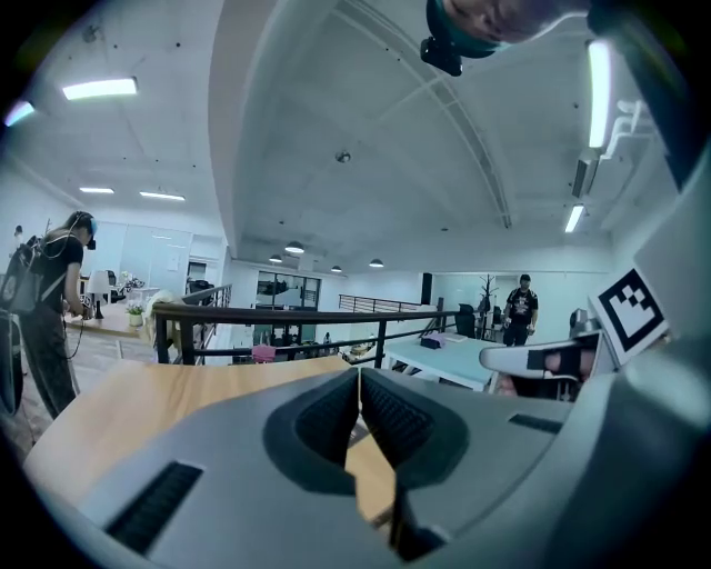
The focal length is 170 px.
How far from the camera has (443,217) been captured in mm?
4050

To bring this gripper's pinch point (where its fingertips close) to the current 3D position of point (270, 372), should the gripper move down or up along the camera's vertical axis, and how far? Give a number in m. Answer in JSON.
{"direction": "down", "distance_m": 0.357}

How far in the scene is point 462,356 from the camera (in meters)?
1.116

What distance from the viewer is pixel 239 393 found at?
0.472m

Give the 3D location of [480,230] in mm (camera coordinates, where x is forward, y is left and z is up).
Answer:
(4024, -3593, 1567)

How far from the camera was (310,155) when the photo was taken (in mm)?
2440

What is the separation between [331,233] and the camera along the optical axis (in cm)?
582.3

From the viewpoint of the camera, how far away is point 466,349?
127.4 centimetres

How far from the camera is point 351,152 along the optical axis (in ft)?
7.814

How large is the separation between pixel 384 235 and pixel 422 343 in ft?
15.918

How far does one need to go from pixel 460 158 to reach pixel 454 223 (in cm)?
248.8

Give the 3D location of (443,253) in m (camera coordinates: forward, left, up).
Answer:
(4.770, -2.735, 0.964)

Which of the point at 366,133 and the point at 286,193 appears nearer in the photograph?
the point at 366,133

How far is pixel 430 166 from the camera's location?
2433 mm

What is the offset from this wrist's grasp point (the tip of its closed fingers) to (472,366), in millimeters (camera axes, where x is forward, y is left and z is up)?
(807, -774, -488)

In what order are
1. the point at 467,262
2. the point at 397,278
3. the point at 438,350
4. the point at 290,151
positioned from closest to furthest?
the point at 438,350, the point at 290,151, the point at 467,262, the point at 397,278

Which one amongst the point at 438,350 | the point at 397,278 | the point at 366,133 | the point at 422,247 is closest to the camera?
the point at 438,350

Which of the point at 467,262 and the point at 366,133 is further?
the point at 467,262

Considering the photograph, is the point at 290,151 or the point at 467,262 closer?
the point at 290,151

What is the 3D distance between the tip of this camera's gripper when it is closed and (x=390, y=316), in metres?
1.420

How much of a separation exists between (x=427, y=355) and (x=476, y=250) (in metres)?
4.427

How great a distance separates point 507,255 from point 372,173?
4028 millimetres

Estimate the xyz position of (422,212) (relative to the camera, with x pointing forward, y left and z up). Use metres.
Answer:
(3.998, -1.762, 1.891)

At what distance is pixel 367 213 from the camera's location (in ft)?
14.336

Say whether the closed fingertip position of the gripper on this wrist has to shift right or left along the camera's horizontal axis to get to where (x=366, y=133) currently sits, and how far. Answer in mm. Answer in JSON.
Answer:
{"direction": "right", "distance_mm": 153}

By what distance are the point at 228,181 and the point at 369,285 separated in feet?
20.592

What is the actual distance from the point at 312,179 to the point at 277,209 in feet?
5.807
